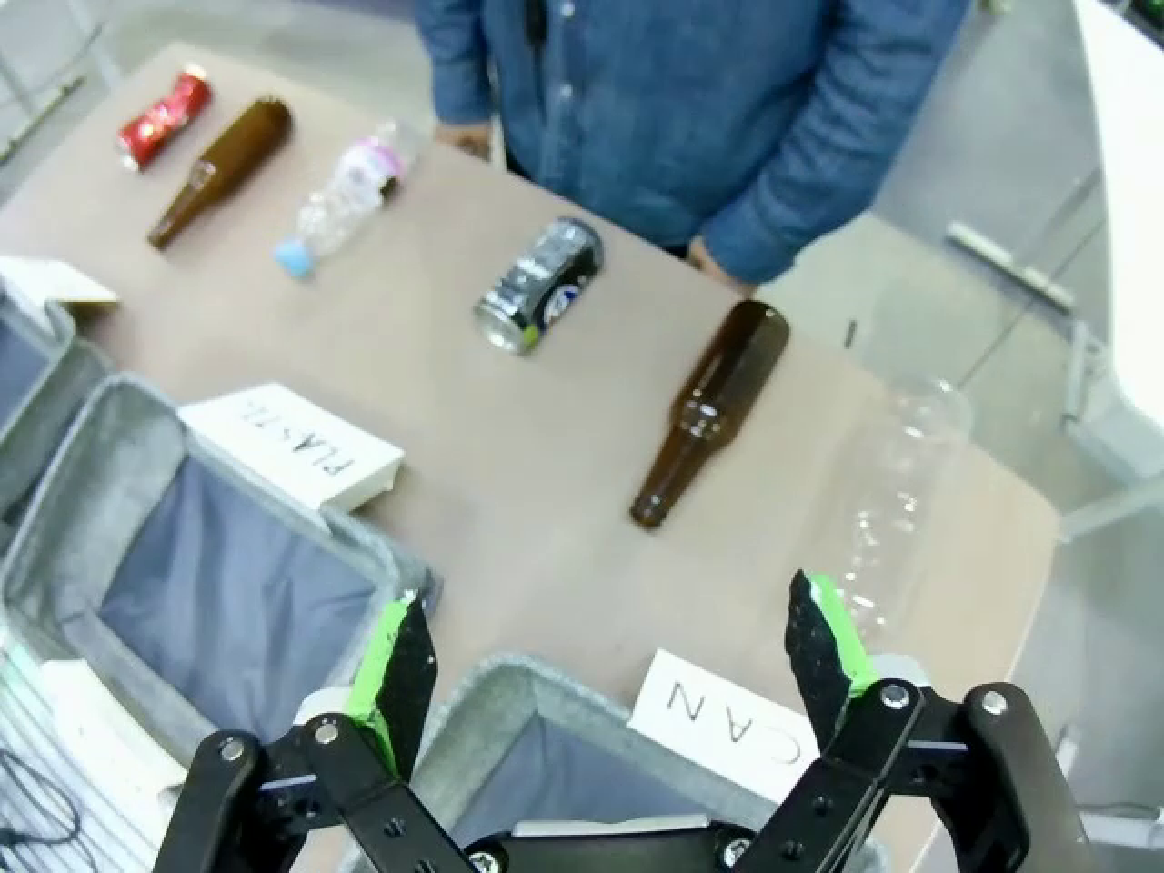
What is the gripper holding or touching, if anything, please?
Nothing; it appears open and empty
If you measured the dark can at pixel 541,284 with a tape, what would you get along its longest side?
12 cm end to end.
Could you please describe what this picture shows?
A robot gripper is over a table with bottles, cans and labelled fabric bins, while a person in a blue denim shirt stands on the far side.
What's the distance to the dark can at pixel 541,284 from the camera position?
Somewhere near 50 cm.
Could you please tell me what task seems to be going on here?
Sorting recyclables into bins
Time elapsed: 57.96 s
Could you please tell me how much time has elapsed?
57.96 s
